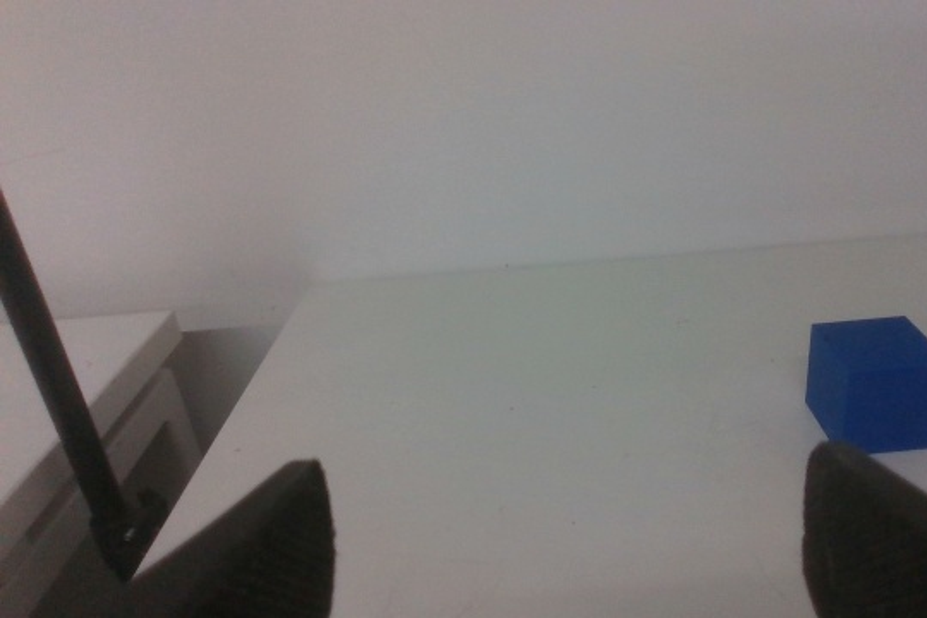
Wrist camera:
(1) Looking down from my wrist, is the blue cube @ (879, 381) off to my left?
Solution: nope
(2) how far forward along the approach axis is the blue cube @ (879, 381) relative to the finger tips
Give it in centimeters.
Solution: 23.7
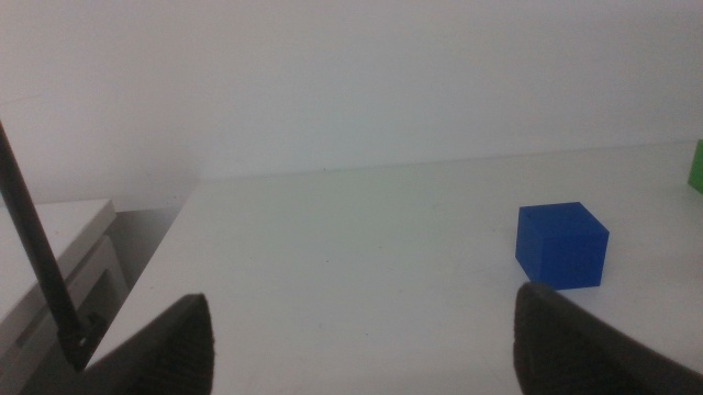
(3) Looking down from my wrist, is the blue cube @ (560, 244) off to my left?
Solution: nope
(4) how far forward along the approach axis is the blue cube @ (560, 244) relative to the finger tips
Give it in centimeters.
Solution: 23.6
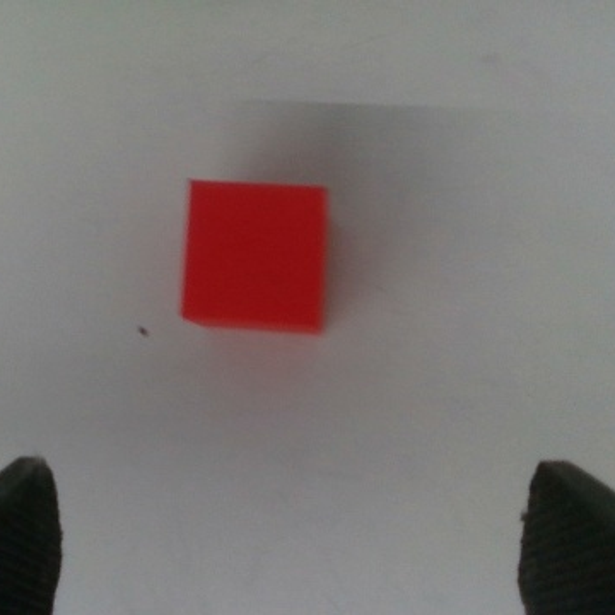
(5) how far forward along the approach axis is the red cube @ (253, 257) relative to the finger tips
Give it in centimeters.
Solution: 16.7
